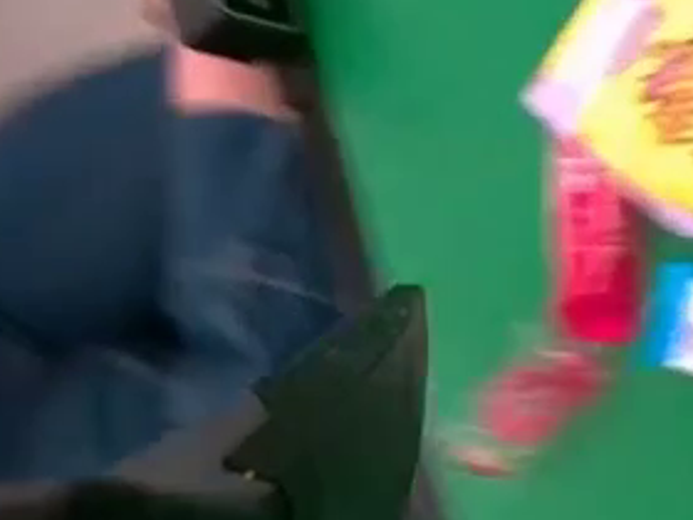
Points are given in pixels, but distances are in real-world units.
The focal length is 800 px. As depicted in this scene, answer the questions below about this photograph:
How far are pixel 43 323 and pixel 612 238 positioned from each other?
48.7 cm

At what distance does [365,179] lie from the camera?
1.075 ft

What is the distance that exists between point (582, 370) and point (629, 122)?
0.280 feet

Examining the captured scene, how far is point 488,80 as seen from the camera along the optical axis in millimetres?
292

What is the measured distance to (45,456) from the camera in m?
0.574

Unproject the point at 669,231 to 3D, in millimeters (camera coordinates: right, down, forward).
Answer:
(106, -9, 251)

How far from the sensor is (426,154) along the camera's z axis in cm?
30.9

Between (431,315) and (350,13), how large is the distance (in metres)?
0.128

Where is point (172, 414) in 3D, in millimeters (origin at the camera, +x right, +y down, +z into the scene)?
(-100, 91, 522)

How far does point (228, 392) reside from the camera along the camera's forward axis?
0.477 meters

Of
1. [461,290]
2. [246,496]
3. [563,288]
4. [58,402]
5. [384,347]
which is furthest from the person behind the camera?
[58,402]

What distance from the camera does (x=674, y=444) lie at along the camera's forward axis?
254 millimetres

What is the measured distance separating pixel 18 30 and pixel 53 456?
132.0 cm

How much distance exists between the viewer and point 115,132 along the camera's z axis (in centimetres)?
61.5

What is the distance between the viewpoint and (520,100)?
0.284 metres

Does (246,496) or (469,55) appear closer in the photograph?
(246,496)

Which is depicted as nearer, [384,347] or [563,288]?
[384,347]

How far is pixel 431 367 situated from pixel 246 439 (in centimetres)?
24.7

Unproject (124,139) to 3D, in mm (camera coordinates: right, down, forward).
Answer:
(-153, -87, 611)

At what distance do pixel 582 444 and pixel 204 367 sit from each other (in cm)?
28.3

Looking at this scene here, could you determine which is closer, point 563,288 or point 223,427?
point 223,427

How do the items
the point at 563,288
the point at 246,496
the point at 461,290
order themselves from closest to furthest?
the point at 246,496 < the point at 563,288 < the point at 461,290

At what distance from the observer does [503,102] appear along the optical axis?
288mm
